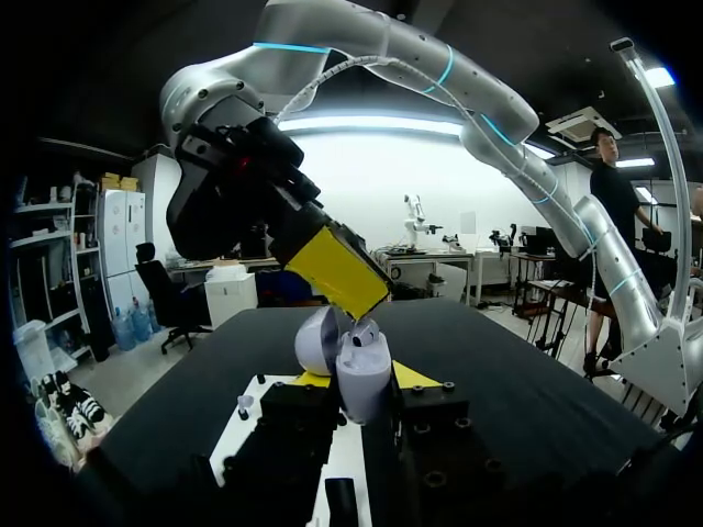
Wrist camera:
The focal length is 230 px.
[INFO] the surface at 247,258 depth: 2.5 metres
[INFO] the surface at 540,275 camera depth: 2.7 metres
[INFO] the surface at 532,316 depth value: 2.3 metres
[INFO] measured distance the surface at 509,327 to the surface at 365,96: 3.3 metres
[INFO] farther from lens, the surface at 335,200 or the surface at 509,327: The surface at 335,200
